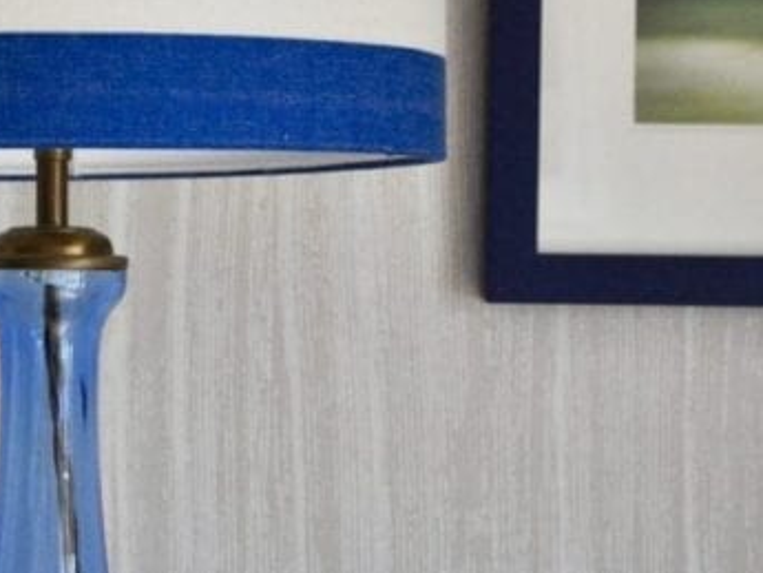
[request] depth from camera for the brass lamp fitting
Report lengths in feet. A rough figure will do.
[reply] It's roughly 5 ft from the lens.
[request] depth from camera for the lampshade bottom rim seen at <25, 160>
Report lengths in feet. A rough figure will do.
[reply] It's roughly 6 ft from the lens.
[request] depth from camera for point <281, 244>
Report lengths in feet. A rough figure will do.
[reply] It's roughly 6 ft from the lens.
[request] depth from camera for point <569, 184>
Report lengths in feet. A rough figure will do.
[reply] It's roughly 6 ft from the lens.
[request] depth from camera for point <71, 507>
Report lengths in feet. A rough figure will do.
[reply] It's roughly 5 ft from the lens.
